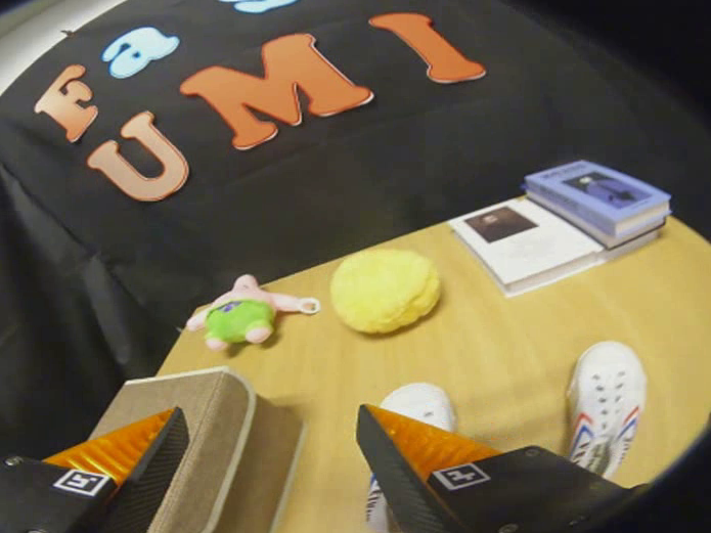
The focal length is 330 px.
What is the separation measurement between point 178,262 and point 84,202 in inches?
15.23

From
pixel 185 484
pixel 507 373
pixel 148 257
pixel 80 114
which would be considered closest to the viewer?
pixel 185 484

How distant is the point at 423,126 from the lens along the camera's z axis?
2.264ft

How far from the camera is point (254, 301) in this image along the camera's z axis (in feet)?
1.915

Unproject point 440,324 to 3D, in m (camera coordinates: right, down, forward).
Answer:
(0.126, 0.092, 0.470)

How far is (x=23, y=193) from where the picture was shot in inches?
26.78

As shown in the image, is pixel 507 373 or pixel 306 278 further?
pixel 306 278

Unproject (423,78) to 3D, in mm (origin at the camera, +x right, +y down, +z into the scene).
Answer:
(179, -473, 624)

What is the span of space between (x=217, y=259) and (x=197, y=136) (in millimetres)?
403

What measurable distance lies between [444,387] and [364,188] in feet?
1.841

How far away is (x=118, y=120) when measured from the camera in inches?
25.08

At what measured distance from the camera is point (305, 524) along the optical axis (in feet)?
0.789

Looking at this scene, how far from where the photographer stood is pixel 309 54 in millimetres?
597

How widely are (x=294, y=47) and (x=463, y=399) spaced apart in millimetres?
797

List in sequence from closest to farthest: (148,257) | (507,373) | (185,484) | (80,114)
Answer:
(185,484), (507,373), (80,114), (148,257)

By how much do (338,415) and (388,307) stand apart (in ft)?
0.559

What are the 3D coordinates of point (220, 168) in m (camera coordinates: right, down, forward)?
(-0.315, -0.285, 0.743)

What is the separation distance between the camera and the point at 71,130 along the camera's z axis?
62.3cm

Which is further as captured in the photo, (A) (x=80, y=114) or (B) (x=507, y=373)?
(A) (x=80, y=114)

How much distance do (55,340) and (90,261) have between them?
1.092ft

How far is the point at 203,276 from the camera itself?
93.2cm

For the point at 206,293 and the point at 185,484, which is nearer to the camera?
the point at 185,484

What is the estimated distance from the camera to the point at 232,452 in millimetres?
247
